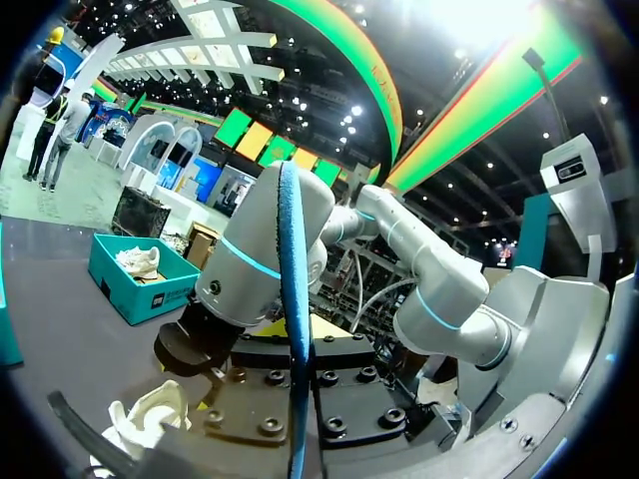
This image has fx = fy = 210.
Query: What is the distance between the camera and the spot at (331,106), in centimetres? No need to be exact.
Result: That's 516cm.
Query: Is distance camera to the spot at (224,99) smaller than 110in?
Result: No
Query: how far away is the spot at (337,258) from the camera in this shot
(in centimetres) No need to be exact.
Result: It's 261cm away.
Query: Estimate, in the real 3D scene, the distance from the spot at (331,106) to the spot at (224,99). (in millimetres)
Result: approx 4309mm
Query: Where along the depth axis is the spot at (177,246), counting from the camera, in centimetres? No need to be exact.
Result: It's about 326cm away.
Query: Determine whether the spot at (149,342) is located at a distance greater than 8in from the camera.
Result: Yes
